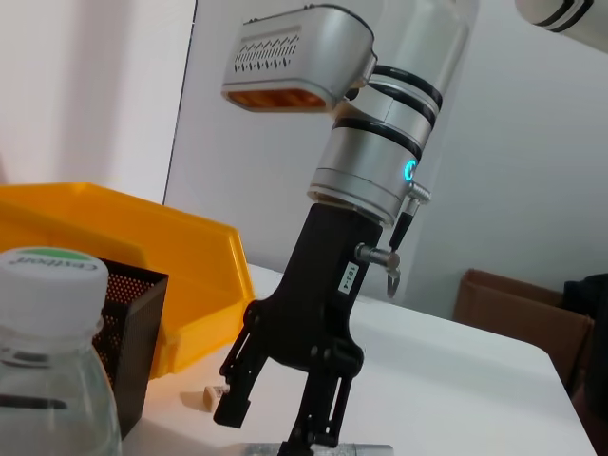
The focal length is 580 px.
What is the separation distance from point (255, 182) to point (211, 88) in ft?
0.51

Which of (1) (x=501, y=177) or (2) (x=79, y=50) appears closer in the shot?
(2) (x=79, y=50)

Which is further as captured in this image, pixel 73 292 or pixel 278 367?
pixel 278 367

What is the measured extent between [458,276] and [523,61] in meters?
1.01

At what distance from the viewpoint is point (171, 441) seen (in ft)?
1.31

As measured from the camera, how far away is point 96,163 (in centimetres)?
72.0

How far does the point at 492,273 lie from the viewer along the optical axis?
2726 mm

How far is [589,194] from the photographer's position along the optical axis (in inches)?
102.52

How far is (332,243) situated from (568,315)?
7.468ft

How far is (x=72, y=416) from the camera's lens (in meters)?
0.17

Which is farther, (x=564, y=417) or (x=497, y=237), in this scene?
(x=497, y=237)

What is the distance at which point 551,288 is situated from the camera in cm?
269.2

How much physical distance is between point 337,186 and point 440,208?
2483 millimetres

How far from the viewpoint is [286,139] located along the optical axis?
87.0 centimetres

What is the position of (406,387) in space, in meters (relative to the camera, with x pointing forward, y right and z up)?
(0.568, 0.106, -0.153)

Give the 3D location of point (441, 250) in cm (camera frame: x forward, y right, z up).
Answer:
(275.8, 68.2, -9.3)

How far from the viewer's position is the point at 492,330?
2.42m

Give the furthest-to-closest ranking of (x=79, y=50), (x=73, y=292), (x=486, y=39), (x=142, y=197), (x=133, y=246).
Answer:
1. (x=486, y=39)
2. (x=142, y=197)
3. (x=79, y=50)
4. (x=133, y=246)
5. (x=73, y=292)

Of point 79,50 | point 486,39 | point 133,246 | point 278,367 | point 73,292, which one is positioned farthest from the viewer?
point 486,39

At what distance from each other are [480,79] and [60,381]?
2674mm

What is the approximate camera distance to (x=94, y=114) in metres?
0.69

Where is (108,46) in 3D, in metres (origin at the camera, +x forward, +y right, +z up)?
(0.684, -0.221, 0.217)

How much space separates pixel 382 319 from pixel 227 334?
0.988 ft
